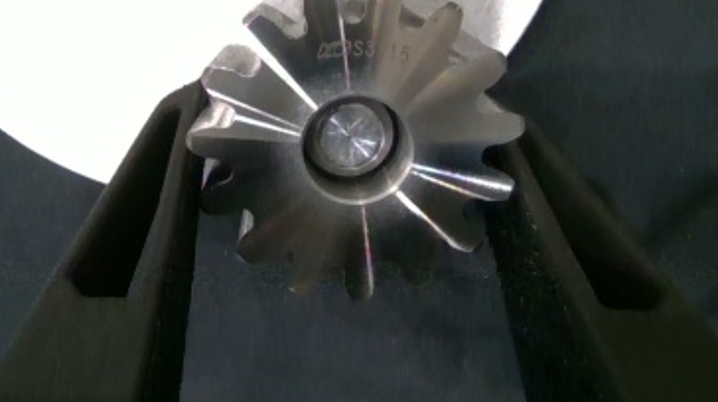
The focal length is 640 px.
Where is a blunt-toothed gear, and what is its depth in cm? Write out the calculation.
Location: (348, 134)
Opposite edges: (204, 199), (504, 69)
Size in the image = sqrt((504 - 204)^2 + (199 - 69)^2) = 327 px
Real size: about 5.0 cm
Distance from the camera = focal length * real size / size in the image = 640 * 5.0 / 327 = 9.8 cm
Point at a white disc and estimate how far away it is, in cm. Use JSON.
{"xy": [62, 34], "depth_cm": 13.0}
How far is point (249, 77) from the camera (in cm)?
9.6
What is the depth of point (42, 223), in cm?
14.2
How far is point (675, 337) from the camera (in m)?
0.073
